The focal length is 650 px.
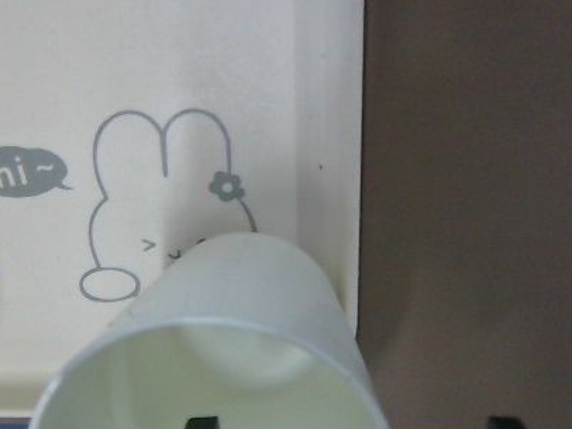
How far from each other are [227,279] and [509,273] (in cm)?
10.1

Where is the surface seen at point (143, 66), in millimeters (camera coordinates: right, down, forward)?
(-42, -43, 193)

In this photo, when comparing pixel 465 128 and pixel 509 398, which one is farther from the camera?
pixel 509 398

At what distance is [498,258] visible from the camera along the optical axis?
0.208 metres

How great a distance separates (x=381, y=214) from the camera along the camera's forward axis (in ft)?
0.673

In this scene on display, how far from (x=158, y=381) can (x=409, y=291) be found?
0.279 ft

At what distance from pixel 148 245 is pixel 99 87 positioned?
5.1cm

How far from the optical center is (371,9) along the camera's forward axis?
7.34 inches

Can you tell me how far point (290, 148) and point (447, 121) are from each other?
0.048 m

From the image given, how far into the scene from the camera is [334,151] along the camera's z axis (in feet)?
0.645

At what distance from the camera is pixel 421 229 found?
20.6 cm

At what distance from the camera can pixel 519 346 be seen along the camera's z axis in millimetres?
217

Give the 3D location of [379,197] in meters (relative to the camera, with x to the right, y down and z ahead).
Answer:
(0.029, -0.005, 0.204)

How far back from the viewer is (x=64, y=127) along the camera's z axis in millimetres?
200

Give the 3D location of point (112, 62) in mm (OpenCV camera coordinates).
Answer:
(-51, -45, 193)

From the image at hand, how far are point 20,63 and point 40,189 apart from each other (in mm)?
38

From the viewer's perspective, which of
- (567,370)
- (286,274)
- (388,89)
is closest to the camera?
(286,274)

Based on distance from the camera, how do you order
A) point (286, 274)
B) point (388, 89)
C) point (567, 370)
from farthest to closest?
point (567, 370)
point (388, 89)
point (286, 274)

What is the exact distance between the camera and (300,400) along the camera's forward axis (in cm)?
20.8

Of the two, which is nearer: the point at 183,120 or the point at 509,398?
the point at 183,120

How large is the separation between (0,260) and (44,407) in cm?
9.7

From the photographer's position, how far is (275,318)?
135 millimetres

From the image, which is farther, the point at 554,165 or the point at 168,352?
the point at 168,352
